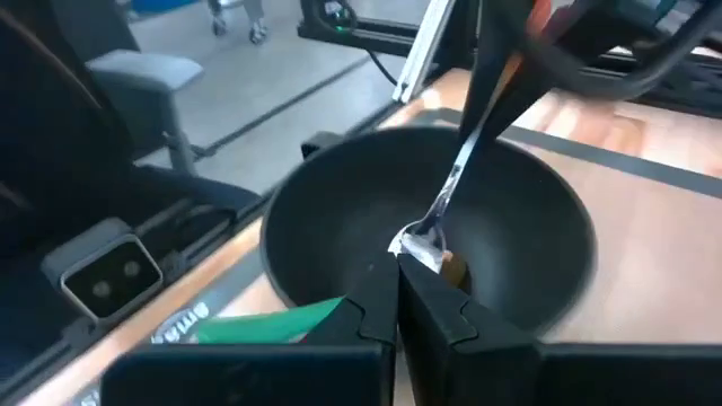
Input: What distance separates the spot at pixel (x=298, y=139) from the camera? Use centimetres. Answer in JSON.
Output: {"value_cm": 175.0}
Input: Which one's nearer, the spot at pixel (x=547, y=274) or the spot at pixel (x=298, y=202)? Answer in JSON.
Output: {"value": "spot at pixel (x=547, y=274)"}
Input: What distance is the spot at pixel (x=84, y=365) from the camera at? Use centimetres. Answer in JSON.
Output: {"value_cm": 20.9}
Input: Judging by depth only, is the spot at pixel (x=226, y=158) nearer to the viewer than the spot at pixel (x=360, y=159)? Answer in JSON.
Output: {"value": false}
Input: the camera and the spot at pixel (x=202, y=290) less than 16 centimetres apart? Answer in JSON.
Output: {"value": false}
